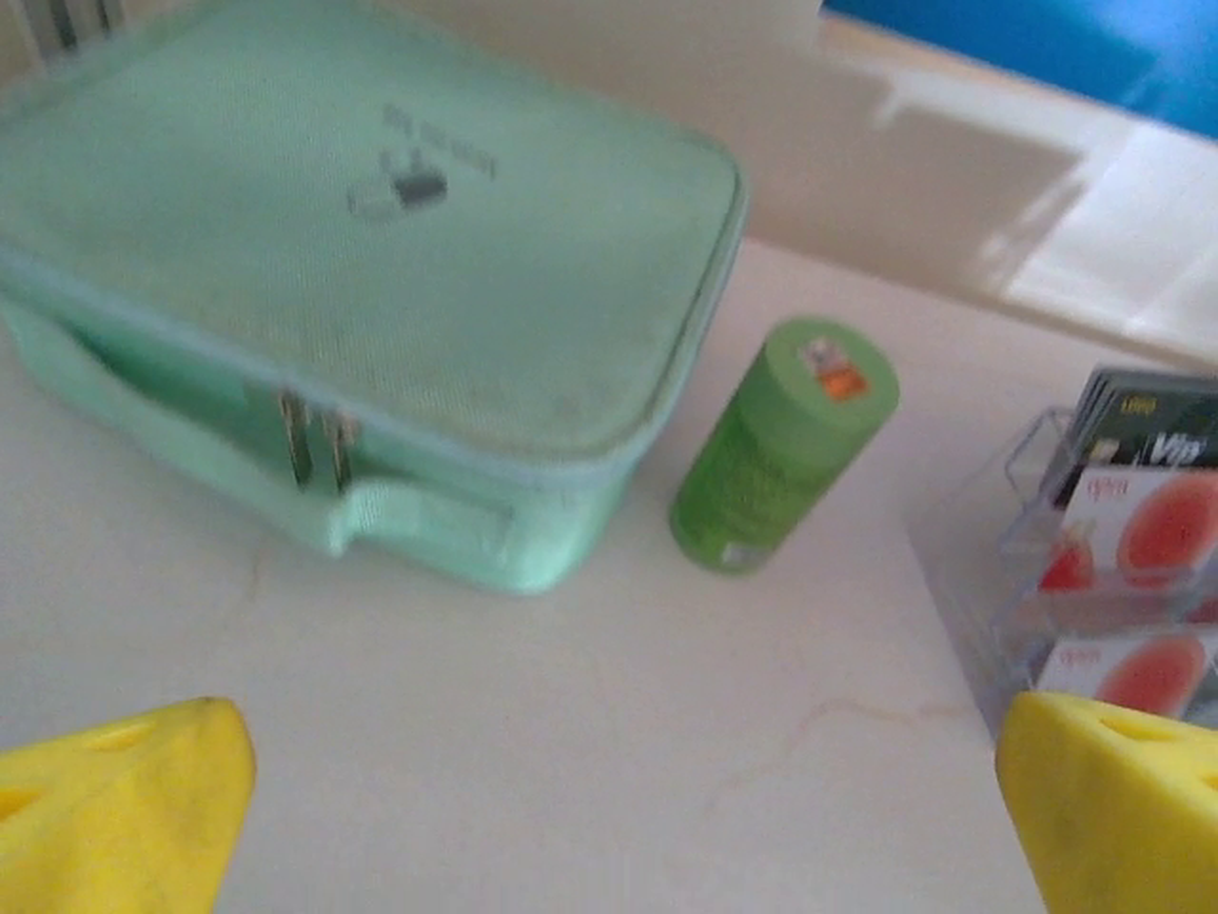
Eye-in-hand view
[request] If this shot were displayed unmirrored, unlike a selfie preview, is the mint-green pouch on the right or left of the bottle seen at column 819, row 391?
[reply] left
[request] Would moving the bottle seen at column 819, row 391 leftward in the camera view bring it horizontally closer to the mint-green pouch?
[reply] yes
